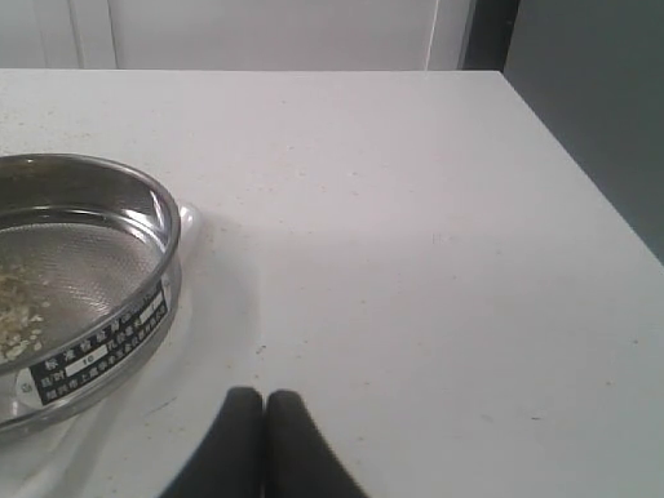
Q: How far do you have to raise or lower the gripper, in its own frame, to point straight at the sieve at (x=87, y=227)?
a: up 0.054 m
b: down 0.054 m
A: b
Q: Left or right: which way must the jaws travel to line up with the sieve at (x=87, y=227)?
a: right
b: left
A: b
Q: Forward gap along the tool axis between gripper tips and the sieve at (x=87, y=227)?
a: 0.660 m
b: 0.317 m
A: b
